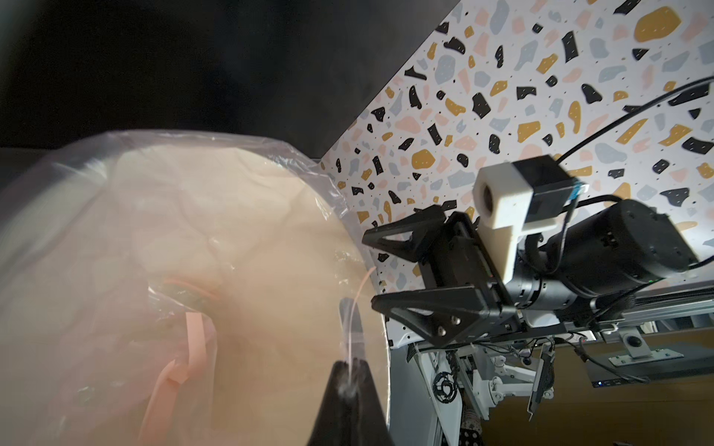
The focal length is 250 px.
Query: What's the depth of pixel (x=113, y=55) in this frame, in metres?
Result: 0.154 m
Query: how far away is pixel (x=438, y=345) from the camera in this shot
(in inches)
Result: 8.5 in
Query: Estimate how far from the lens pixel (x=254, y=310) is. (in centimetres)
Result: 32.6 cm
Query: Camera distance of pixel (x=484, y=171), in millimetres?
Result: 165 mm
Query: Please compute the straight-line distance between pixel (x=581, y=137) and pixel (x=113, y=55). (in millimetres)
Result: 767 mm
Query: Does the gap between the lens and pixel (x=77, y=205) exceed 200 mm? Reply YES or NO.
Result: NO
